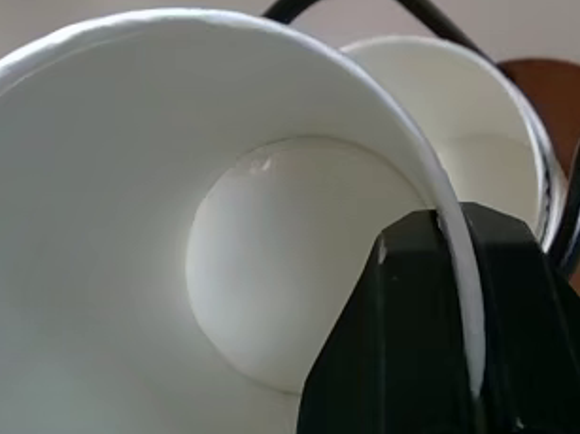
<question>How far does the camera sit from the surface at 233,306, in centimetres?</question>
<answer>14.5 centimetres.</answer>
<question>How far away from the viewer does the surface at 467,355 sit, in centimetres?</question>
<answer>6.6 centimetres.</answer>
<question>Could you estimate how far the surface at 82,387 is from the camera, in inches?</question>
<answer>4.7 inches.</answer>
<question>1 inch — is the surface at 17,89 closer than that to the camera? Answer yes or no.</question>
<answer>No.</answer>
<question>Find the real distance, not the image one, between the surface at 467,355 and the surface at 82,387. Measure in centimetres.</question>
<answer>7.2 centimetres.</answer>
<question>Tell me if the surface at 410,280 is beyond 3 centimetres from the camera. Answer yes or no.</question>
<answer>Yes.</answer>
